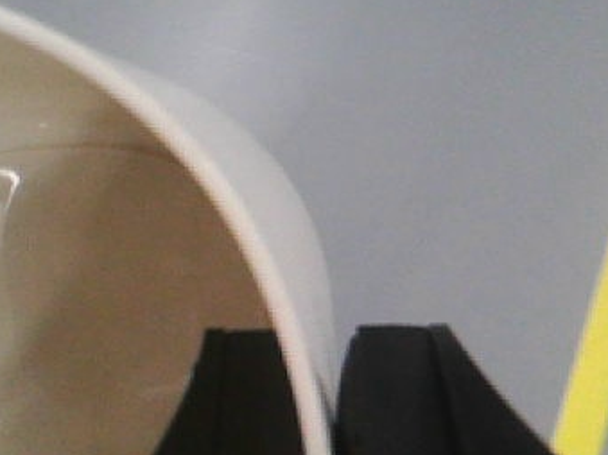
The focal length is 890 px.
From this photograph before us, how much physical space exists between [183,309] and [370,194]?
106.2cm

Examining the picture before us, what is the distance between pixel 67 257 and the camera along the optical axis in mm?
187

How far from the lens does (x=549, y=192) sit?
4.186 ft

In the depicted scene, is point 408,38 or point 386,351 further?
point 408,38

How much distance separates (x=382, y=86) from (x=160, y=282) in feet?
3.775

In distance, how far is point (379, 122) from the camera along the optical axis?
1.282 m

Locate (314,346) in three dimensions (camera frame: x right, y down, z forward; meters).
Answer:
(0.001, 0.014, 0.105)

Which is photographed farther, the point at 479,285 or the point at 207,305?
the point at 479,285

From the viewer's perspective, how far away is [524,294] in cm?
121.0

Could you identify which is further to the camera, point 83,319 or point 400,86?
point 400,86

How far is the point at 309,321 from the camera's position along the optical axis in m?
0.111

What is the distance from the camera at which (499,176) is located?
1.267 metres

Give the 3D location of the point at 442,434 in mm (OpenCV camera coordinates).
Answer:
(15, 22, 96)

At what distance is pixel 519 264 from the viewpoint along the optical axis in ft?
4.030

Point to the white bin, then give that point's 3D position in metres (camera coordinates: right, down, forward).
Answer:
(24, 323), at (-0.058, 0.020, 0.190)

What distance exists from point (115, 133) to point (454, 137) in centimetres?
114.1

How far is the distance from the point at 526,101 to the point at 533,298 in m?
0.312

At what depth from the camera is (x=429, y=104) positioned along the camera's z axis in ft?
4.265
